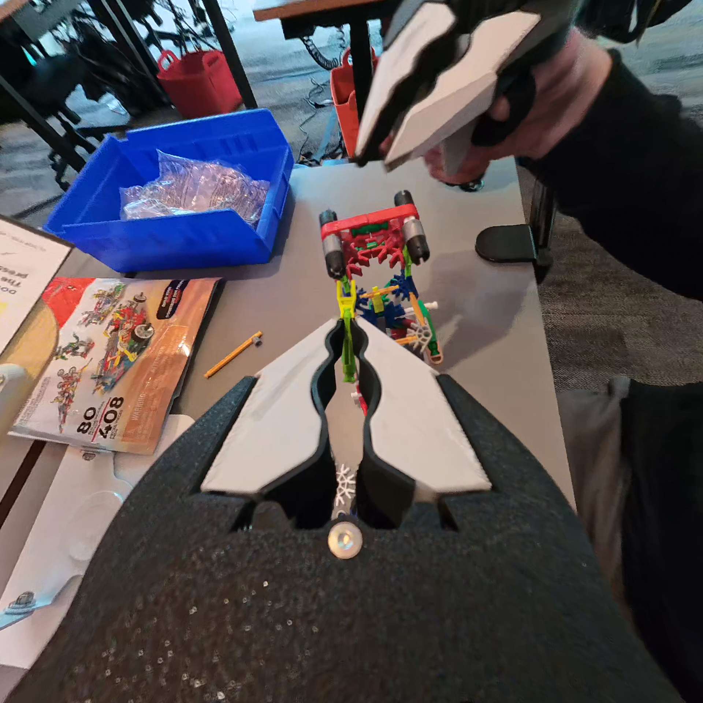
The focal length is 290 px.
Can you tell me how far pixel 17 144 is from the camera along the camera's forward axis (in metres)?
2.586

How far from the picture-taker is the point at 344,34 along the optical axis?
2.320 m

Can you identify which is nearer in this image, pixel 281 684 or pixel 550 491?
pixel 281 684

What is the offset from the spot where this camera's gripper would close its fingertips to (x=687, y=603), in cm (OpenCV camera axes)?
(26.3, 21.4, 8.0)

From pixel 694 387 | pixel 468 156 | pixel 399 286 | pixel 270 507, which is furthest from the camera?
pixel 694 387

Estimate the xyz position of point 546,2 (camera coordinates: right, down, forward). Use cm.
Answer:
(9.6, -17.3, 14.6)

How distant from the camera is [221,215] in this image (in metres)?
0.346

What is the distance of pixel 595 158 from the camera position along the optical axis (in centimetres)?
23.4

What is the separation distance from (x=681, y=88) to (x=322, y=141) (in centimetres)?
185.8

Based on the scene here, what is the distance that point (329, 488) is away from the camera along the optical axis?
0.932 ft

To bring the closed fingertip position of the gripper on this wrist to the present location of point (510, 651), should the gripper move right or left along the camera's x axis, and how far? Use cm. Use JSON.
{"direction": "right", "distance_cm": 2.1}

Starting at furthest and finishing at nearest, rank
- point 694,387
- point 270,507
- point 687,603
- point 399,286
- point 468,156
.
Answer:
point 694,387, point 687,603, point 468,156, point 399,286, point 270,507

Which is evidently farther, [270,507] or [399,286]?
[399,286]

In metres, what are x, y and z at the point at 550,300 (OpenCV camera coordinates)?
(0.753, -0.193, 1.114)

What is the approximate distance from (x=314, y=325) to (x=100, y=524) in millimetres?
303

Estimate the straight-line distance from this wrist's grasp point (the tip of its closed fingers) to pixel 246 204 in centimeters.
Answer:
39.0

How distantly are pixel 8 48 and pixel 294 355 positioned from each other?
100.46 inches

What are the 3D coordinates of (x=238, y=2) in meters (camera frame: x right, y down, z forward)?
(-1.183, -3.645, 3.079)

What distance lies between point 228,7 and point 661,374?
4.742 metres

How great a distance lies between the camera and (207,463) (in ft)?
0.224

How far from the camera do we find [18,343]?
0.210 m

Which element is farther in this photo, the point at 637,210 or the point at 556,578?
the point at 637,210

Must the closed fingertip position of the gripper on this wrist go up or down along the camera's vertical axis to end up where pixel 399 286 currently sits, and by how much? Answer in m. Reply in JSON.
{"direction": "up", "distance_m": 0.025}

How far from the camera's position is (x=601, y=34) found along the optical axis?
120.1 cm

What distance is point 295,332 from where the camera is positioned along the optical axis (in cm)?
37.5

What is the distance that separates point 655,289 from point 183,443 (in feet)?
5.016

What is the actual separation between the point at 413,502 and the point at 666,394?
1.493 feet
